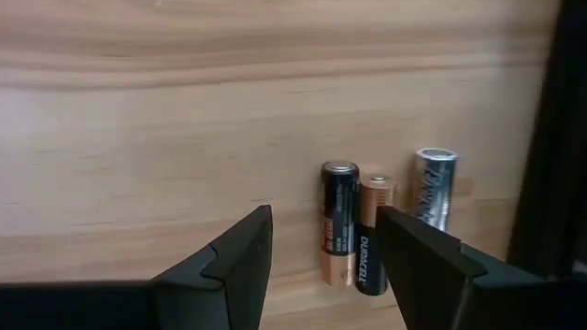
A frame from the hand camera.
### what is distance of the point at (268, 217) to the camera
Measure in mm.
93 millimeters.

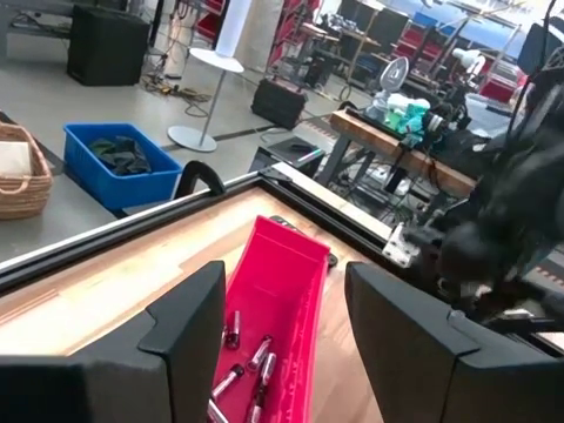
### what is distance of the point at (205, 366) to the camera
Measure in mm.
80 millimeters.

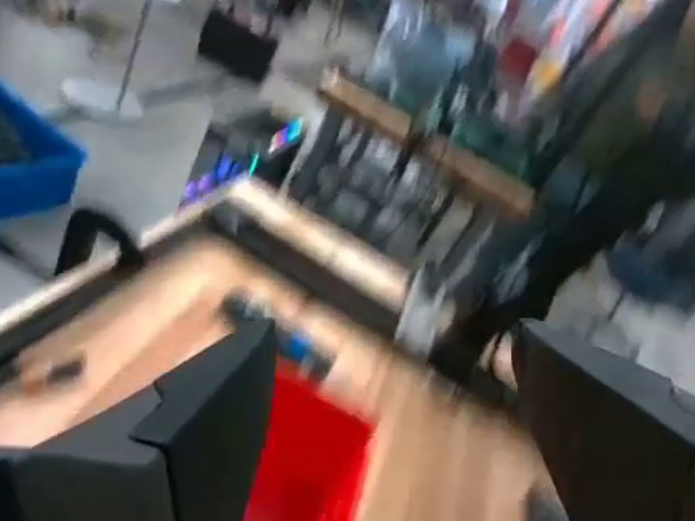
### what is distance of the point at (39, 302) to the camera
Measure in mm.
463 millimeters.

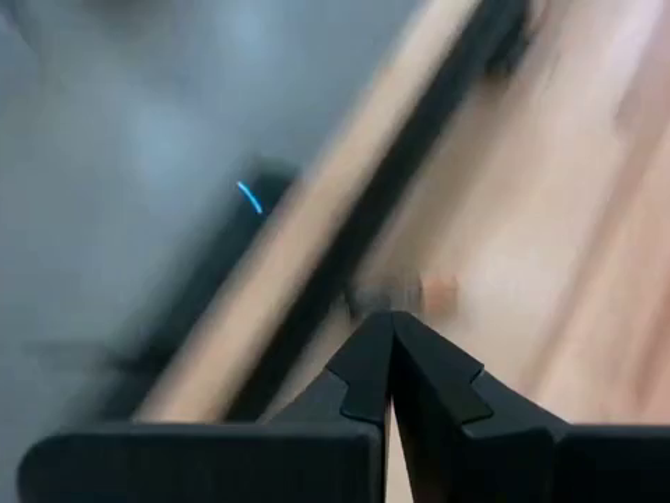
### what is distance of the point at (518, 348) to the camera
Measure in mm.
202 millimeters.

